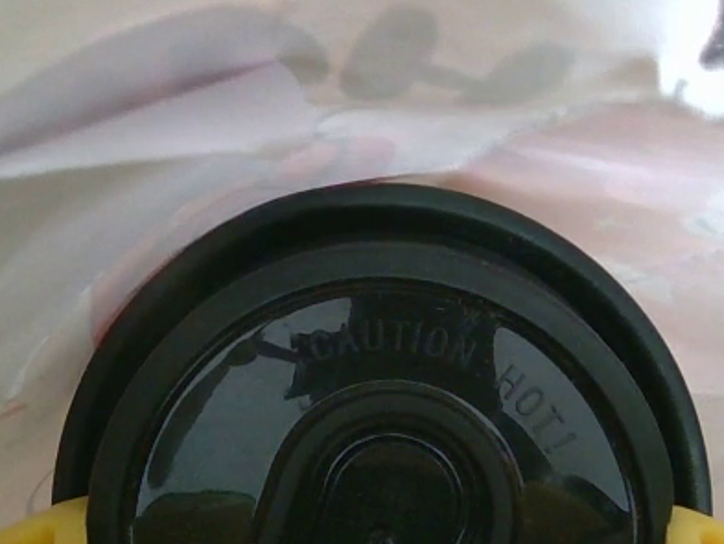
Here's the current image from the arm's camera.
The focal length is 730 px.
Input: Estimate the distance between the camera and the takeout coffee @ column 373, row 391. A rough figure will do.
Output: Roughly 84 mm from the viewpoint.
Input: What is the true 3D distance from the coffee cup @ column 385, row 484 to the takeout coffee @ column 373, row 391? A rough figure will do.
Output: I get 11 mm.
Input: How much distance separates the camera from pixel column 328, row 489? A rough figure will do.
Output: Somewhere near 84 mm.
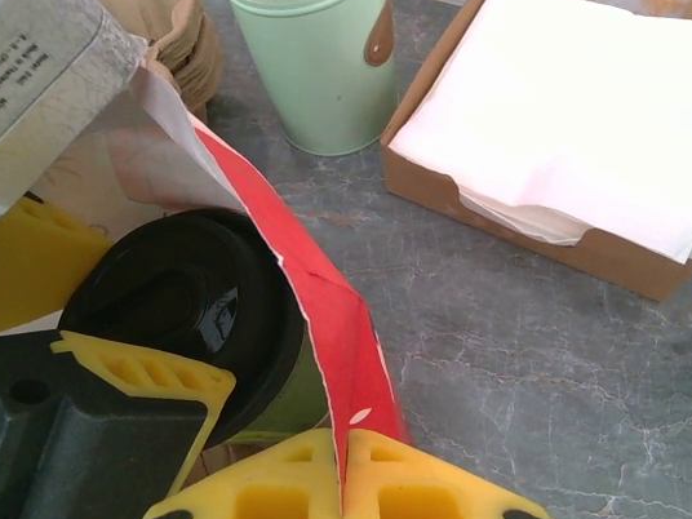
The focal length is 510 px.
Input: Estimate the distance between the camera and the smooth mint-green cup @ column 314, row 54. A rough figure will do.
Output: Roughly 327 mm from the viewpoint.
Input: What is the true 3D distance from the smooth mint-green cup @ column 314, row 54 to the grey stone-patterned table @ column 546, row 385? A rough figure will do.
Output: I get 256 mm.
Input: How much distance separates the camera from the grey stone-patterned table @ column 546, row 385? A rough figure will do.
Output: Somewhere near 312 mm.
